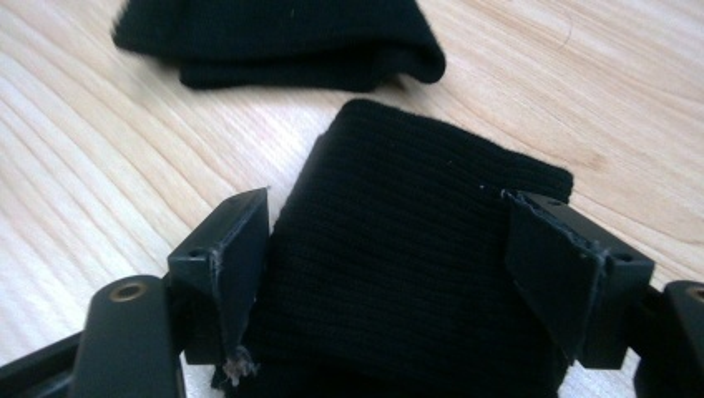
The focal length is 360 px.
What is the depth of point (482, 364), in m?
0.080
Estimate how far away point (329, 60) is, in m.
0.132
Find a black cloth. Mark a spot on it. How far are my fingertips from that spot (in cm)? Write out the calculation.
Where the fingertips would meet: at (379, 219), depth ≈ 11.2 cm
Black cloth: at (311, 43), depth ≈ 12.4 cm
Forward = object depth - fingertip depth = 12.4 - 11.2 = 1.2 cm
Right of the fingertips ≈ -2.3 cm
Down from the fingertips ≈ -6.0 cm
Straight-line distance = √(forward² + right² + down²) = √(1.2² + (-2.3)² + (-6.0)²) = 6.5 cm
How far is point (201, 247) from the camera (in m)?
0.063
